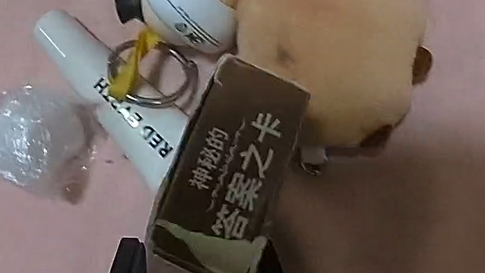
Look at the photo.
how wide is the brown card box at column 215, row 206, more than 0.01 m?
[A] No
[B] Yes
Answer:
B
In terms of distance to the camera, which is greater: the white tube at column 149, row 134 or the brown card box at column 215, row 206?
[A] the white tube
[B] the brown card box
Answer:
A
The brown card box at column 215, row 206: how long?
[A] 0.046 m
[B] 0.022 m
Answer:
A
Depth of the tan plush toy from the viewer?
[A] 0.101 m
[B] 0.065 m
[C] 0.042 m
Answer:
A
